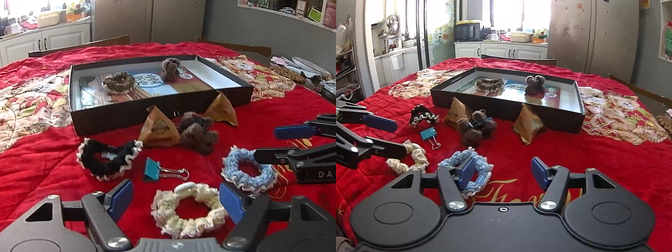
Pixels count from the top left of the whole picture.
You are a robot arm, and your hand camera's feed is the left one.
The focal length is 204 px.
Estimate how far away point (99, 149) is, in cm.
21.9
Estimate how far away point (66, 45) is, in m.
1.488
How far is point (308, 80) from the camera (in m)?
0.694
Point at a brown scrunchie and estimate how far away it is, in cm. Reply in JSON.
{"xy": [119, 84], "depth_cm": 36.2}
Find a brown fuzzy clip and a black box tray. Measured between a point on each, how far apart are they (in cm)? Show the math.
Brown fuzzy clip: at (197, 131), depth ≈ 24.0 cm
Black box tray: at (117, 114), depth ≈ 26.7 cm
Gap across the image ≈ 10.8 cm
Depth gap = 26.7 - 24.0 = 2.7 cm
Straight-line distance = sqrt(gap across the image^2 + depth gap^2) = sqrt(10.8^2 + 2.7^2) = 11.1 cm
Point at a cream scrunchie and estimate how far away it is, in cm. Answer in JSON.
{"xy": [189, 212], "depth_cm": 18.0}
